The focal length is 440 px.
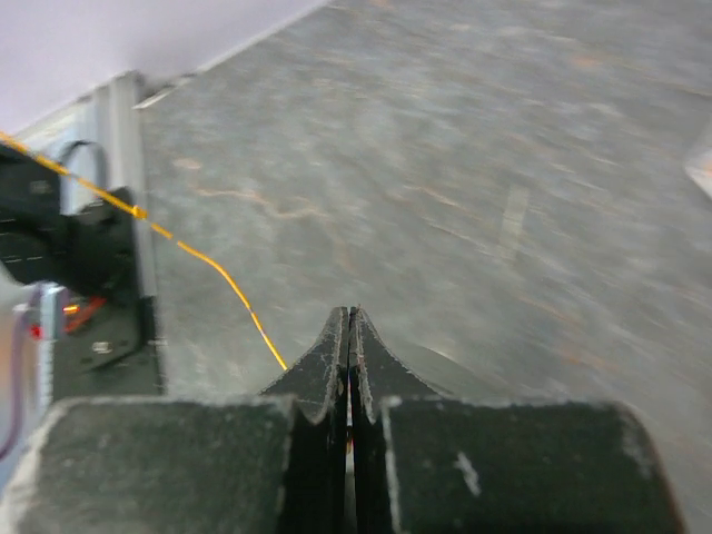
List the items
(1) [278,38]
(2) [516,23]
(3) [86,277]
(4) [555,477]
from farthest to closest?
(1) [278,38] → (2) [516,23] → (3) [86,277] → (4) [555,477]

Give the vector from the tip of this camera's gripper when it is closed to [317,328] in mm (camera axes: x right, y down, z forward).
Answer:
(-27, 30, 195)

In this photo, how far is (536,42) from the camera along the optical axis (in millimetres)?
394

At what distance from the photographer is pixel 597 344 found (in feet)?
0.914

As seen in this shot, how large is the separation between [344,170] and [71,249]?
0.805ft

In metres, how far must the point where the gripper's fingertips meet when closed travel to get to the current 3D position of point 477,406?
0.116

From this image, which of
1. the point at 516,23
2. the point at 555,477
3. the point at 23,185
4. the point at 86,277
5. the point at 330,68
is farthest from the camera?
the point at 330,68

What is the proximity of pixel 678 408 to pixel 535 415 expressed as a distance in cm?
29.0

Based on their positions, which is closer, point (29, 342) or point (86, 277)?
point (86, 277)

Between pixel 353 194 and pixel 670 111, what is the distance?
0.255 metres

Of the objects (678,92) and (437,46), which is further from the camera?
(437,46)

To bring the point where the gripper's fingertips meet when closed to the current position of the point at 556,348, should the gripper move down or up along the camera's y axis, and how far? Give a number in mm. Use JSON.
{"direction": "down", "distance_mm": 35}

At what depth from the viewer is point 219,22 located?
1.884ft

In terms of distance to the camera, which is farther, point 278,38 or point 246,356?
point 278,38

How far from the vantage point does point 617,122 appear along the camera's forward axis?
33.8 centimetres

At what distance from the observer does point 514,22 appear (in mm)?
412

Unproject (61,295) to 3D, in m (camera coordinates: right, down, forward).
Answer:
(-0.303, 0.029, 0.447)

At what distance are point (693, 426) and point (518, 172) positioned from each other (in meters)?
0.204

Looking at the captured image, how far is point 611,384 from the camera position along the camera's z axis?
26.7 cm

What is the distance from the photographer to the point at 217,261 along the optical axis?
403mm

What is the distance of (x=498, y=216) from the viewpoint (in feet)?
1.101

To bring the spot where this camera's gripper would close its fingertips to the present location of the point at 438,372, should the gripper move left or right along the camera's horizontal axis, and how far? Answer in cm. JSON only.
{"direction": "right", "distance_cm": 6.1}

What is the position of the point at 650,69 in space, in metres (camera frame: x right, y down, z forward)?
(0.240, -0.160, 0.348)

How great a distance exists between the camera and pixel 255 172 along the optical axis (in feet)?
1.429

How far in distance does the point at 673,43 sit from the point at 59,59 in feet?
2.203

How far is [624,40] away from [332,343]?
40.7 cm

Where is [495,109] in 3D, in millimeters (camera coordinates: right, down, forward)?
(124, -138, 378)
